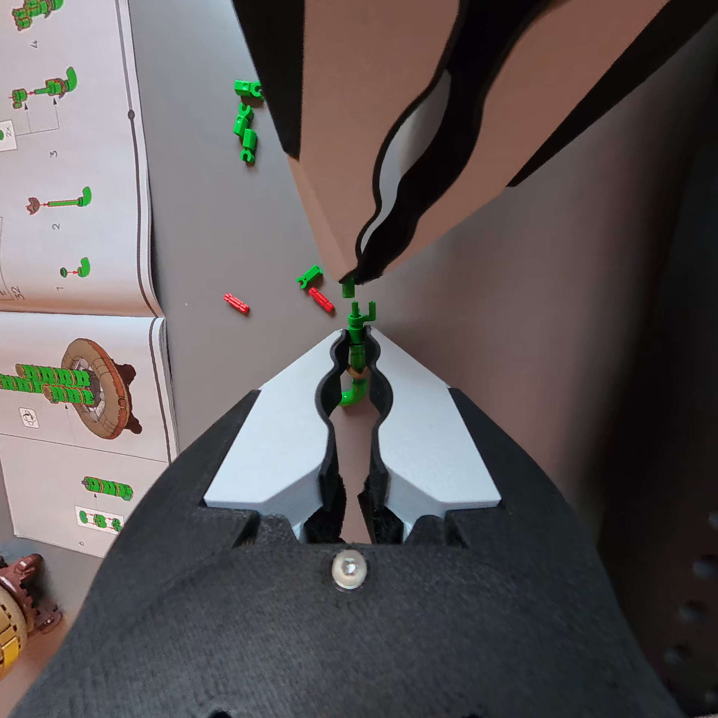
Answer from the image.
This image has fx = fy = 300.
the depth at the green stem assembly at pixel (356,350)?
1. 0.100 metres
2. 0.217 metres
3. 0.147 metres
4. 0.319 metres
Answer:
3. 0.147 metres
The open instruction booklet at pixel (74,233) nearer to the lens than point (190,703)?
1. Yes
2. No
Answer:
2. No
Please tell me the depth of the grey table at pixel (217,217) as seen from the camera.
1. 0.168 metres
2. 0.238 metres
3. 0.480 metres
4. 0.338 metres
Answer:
1. 0.168 metres
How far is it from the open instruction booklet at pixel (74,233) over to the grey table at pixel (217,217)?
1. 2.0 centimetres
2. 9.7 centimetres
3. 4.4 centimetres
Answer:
2. 9.7 centimetres
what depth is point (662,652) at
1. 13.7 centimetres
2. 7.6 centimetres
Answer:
1. 13.7 centimetres
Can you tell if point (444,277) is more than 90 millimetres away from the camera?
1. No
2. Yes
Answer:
2. Yes
